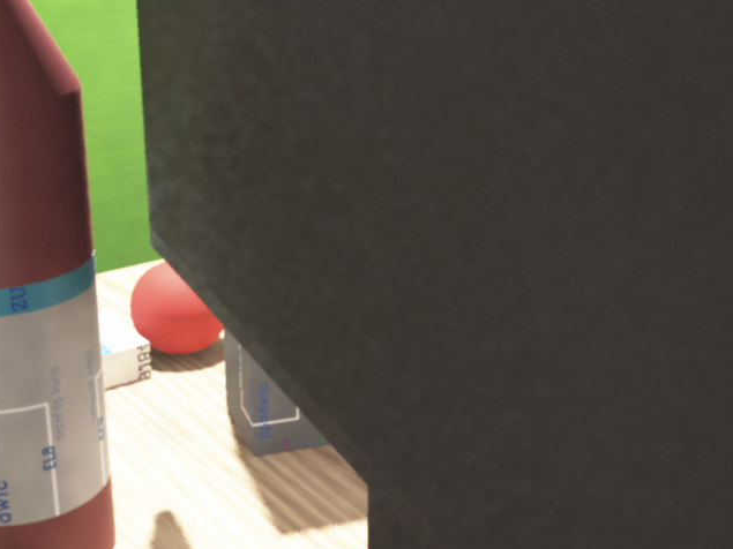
In the comparison between point (116, 433) and point (159, 80), the closer to the camera is point (159, 80).
In camera coordinates, point (683, 311) has a depth of 0.225 meters.
From the lens, point (203, 270) is about 0.523 meters away.
The camera is separated from point (7, 333) by 0.493 meters.
Point (683, 311) and point (7, 333) sit about 0.344 meters from each other.
Looking through the camera, point (441, 442) is about 0.328 meters away.
Seen from the camera, point (37, 418) lies at a depth of 0.512 meters.
